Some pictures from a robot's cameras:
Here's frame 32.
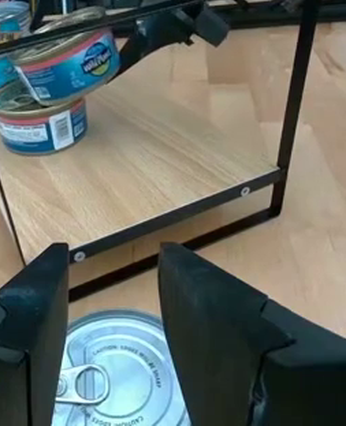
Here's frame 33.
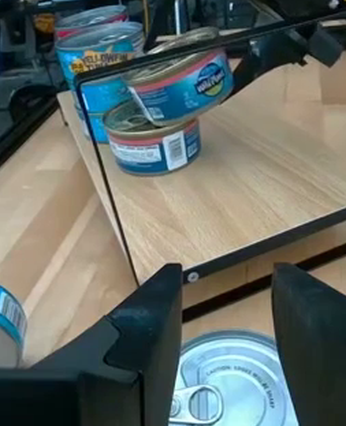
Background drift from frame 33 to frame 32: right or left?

left

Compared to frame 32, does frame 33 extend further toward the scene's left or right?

left

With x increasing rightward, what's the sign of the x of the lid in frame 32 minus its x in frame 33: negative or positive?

negative

